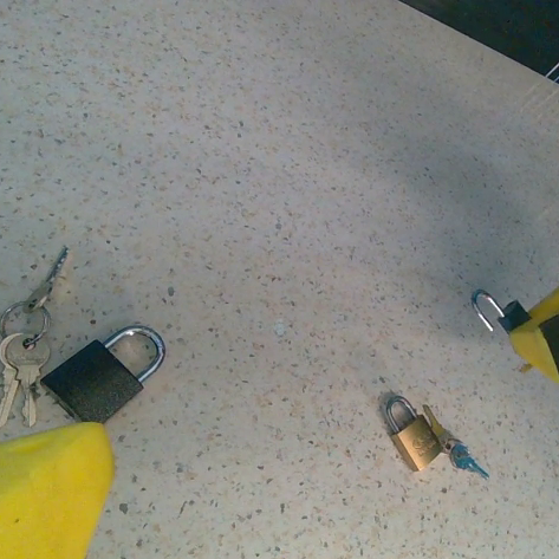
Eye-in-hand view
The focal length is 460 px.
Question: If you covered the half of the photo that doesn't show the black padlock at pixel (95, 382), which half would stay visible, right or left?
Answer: left

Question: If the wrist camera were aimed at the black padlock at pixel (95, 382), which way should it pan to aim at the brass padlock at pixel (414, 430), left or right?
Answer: right

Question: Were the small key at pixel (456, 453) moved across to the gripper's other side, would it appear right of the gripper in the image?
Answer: no

